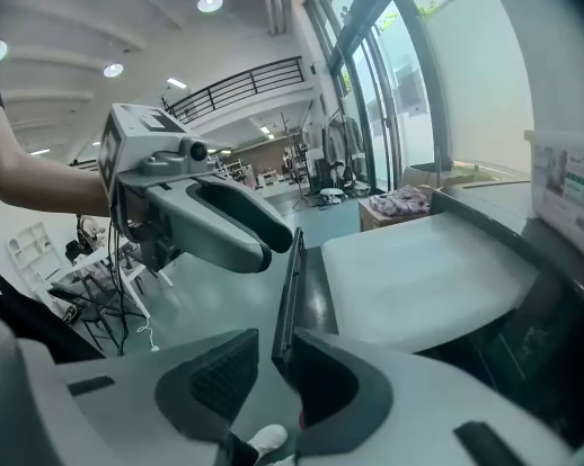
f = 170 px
How far back from the lens is the spot at (239, 119)?
=> 3.8 metres
Can you measure the spot at (239, 119) to the spot at (260, 98)?
=> 0.8 metres
Say whether the spot at (167, 186) sits closer to the lens than the spot at (233, 150) does.
=> Yes
the spot at (179, 101) further from lens than the spot at (406, 205)
=> Yes
How far off is the spot at (260, 98) from whoever took this picture?
=> 3.6 metres
What depth would a depth sensor at the camera report for the spot at (256, 293)?
=> 1.3 metres
If you measured straight from the spot at (167, 186) to the spot at (179, 101) with a ruler, what would you get?
=> 5.7 metres
